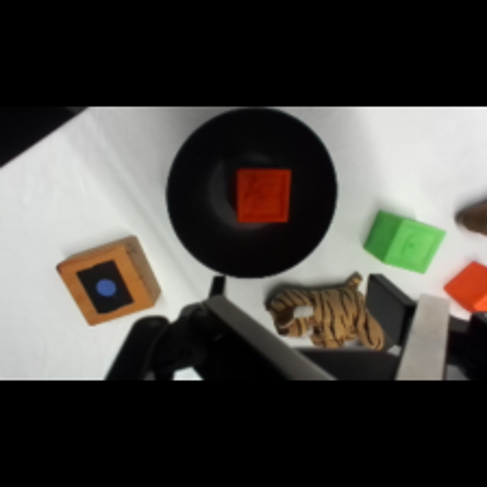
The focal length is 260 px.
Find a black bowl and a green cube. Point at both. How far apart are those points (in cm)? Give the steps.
Black bowl: at (203, 172), depth ≈ 30.2 cm
Green cube: at (401, 242), depth ≈ 30.1 cm
Difference in the image plane ≈ 24.0 cm
Depth difference = 30.2 − 30.1 = 0.1 cm
Total distance = √(difference in the image plane² + depth difference²) = √(24.0² + 0.1²) = 24.0 cm
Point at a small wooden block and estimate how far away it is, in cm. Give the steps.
Location: (111, 281)
Opposite edges: (99, 249), (121, 315)
Apparent size = √((121 − 99)² + (315 − 249)²) = 70 px
Real size ≈ 8.6 cm
Distance from the camera = focal length × real size ÷ apparent size = 260 × 8.6 ÷ 70 = 31.9 cm
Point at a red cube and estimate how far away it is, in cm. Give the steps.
Location: (268, 201)
Opposite edges: (264, 170), (264, 220)
Apparent size = 220 − 170 = 50 px
Real size ≈ 4.8 cm
Distance from the camera = focal length × real size ÷ apparent size = 260 × 4.8 ÷ 50 = 25.0 cm
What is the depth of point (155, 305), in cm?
36.3
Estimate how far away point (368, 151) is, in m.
0.314
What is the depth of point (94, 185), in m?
0.312
